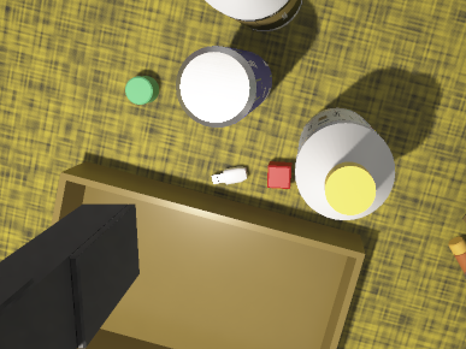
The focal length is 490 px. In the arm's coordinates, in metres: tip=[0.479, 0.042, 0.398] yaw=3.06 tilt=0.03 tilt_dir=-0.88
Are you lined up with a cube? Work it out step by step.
Cube: at (278, 175)
Where the gripper would land: (308, 120)
Error right in the image ~ -0.025 m
Error up in the image ~ -0.046 m
Image right, in the arm's axes = (cos(yaw), sin(yaw)) = (cos(3.06), sin(3.06)) = (-0.997, 0.082)
Image up, in the arm's axes = (-sin(yaw), cos(yaw)) = (-0.082, -0.997)
Move = error right * image right + error up * image up = -0.025 * (-0.997, 0.082) + (-0.046) * (-0.082, -0.997) = (0.029, 0.044) m
Target = tip + move = (0.479, 0.042) + (0.029, 0.044) = (0.508, 0.086) m
Length of the move = sqrt(0.029**2 + 0.044**2) = 0.053 m
Lined up (within 0.02 m)? 0.053 >= 0.02, so no
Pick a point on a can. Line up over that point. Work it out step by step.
Can: at (222, 84)
Where the gripper would land: (308, 120)
Error right in the image ~ -0.054 m
Error up in the image ~ 0.039 m
Image right, in the arm's axes = (cos(yaw), sin(yaw)) = (cos(3.06), sin(3.06)) = (-0.997, 0.082)
Image up, in the arm's axes = (-sin(yaw), cos(yaw)) = (-0.082, -0.997)
Move = error right * image right + error up * image up = -0.054 * (-0.997, 0.082) + 0.039 * (-0.082, -0.997) = (0.051, -0.043) m
Target = tip + move = (0.479, 0.042) + (0.051, -0.043) = (0.530, -0.001) m
Length of the move = sqrt(0.051**2 + (-0.043)**2) = 0.067 m
Lined up to begin with (within 0.02 m)? 0.067 >= 0.02, so no
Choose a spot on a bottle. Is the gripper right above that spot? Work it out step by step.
Bottle: at (342, 157)
Where the gripper would land: (308, 120)
Error right in the image ~ 0.023 m
Error up in the image ~ -0.006 m
Image right, in the arm's axes = (cos(yaw), sin(yaw)) = (cos(3.06), sin(3.06)) = (-0.997, 0.082)
Image up, in the arm's axes = (-sin(yaw), cos(yaw)) = (-0.082, -0.997)
Move = error right * image right + error up * image up = 0.023 * (-0.997, 0.082) + (-0.006) * (-0.082, -0.997) = (-0.022, 0.008) m
Target = tip + move = (0.479, 0.042) + (-0.022, 0.008) = (0.457, 0.050) m
Length of the move = sqrt((-0.022)**2 + 0.008**2) = 0.023 m
Lined up (within 0.02 m)? 0.023 >= 0.02, so no
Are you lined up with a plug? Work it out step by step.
Plug: at (230, 176)
Where the gripper would land: (308, 120)
Error right in the image ~ -0.071 m
Error up in the image ~ -0.051 m
Image right, in the arm's axes = (cos(yaw), sin(yaw)) = (cos(3.06), sin(3.06)) = (-0.997, 0.082)
Image up, in the arm's axes = (-sin(yaw), cos(yaw)) = (-0.082, -0.997)
Move = error right * image right + error up * image up = -0.071 * (-0.997, 0.082) + (-0.051) * (-0.082, -0.997) = (0.075, 0.045) m
Target = tip + move = (0.479, 0.042) + (0.075, 0.045) = (0.554, 0.087) m
Length of the move = sqrt(0.075**2 + 0.045**2) = 0.087 m
Lined up (within 0.02 m)? 0.087 >= 0.02, so no
